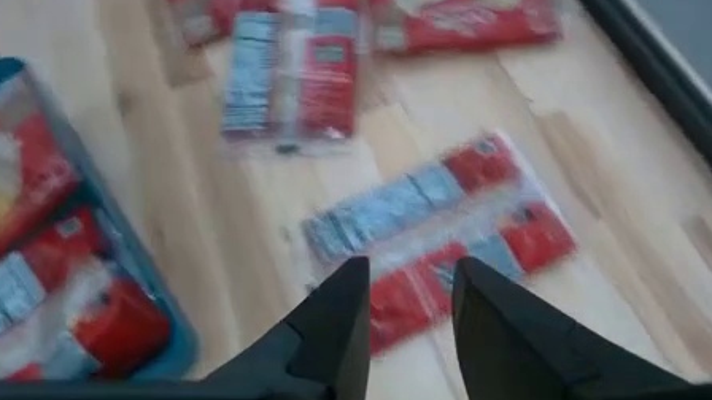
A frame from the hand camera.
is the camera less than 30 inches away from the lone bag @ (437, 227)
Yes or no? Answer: yes
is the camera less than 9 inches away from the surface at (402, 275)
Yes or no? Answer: no
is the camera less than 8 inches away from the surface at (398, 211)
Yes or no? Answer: no
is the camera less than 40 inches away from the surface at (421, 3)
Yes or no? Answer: yes
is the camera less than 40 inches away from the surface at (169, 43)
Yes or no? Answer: yes
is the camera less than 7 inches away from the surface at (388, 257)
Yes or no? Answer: no
